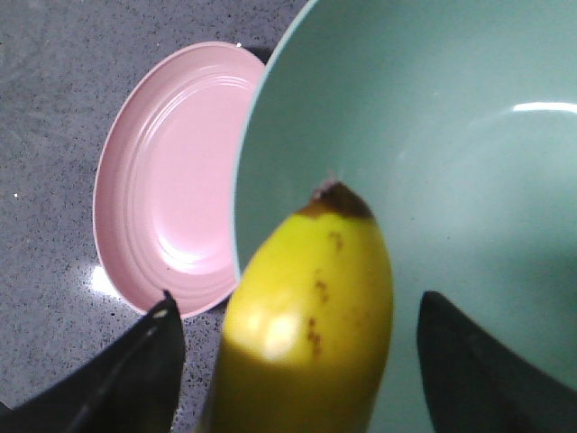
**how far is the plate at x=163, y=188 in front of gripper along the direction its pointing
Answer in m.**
approx. 0.245 m

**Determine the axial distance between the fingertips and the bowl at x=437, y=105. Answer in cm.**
approx. 12.2 cm

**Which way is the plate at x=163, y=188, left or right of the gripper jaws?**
left

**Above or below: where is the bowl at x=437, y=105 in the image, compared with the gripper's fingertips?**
above

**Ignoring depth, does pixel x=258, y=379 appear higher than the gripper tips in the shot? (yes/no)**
no

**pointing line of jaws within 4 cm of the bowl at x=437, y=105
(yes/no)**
no

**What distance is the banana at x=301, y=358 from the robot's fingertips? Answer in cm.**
approx. 2.5 cm

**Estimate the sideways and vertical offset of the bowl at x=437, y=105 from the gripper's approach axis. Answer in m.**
0.073 m to the right / 0.041 m up

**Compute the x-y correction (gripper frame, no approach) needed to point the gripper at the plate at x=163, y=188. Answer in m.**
0.102 m to the left / 0.042 m down

